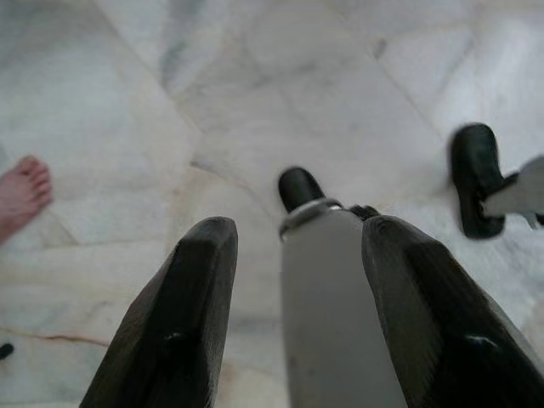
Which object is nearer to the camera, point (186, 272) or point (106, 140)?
point (186, 272)

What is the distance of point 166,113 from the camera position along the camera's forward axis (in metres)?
0.64

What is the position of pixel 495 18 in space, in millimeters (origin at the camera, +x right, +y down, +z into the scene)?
(376, -310, 586)

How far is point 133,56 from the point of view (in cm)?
64.1

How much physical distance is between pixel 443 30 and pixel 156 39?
50.8 centimetres

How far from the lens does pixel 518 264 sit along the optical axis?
616 mm

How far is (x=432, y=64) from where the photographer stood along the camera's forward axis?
596 mm

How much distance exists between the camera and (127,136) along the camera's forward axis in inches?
25.70

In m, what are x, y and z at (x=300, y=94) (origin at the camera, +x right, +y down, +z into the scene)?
(0.046, -0.189, 0.613)

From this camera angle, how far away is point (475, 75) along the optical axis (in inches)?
23.45

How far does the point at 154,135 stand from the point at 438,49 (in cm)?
52.9

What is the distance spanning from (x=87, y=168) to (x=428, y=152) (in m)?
0.64

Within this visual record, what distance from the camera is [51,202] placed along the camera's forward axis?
0.69m

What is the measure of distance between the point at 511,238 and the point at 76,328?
87.5cm

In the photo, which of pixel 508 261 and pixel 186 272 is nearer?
pixel 186 272

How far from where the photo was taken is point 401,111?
604 millimetres

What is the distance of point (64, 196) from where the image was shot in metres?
0.68

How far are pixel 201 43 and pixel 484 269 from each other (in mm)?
655

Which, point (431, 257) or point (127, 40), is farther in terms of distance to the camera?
point (127, 40)

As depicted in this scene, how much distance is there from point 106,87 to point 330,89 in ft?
1.37

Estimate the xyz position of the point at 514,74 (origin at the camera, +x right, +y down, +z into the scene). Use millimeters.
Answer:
(413, -218, 592)
